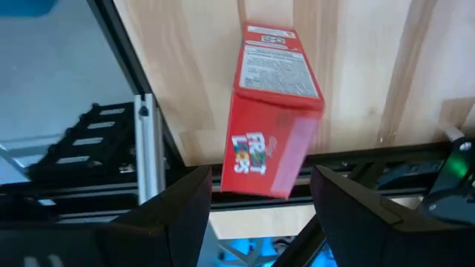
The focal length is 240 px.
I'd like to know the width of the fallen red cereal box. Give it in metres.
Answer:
0.043 m
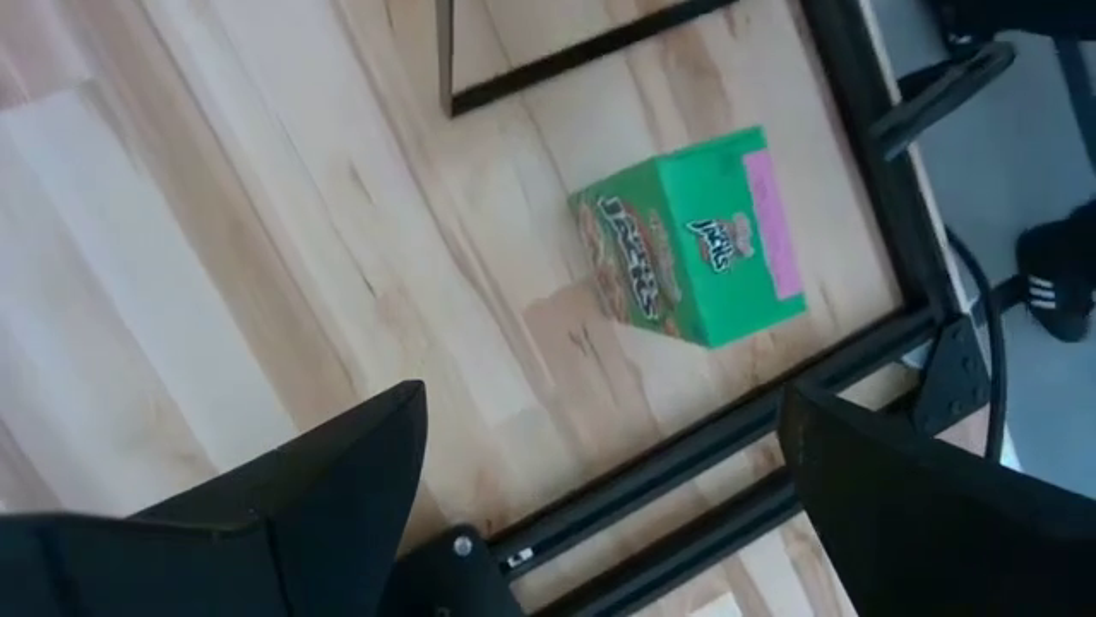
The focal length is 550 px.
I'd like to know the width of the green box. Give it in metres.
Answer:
0.072 m
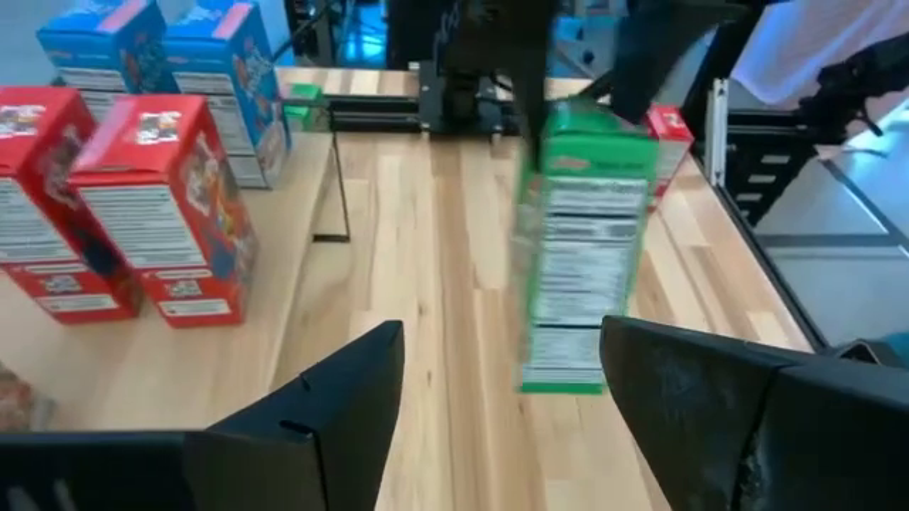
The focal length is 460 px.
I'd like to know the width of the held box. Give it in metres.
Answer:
0.048 m
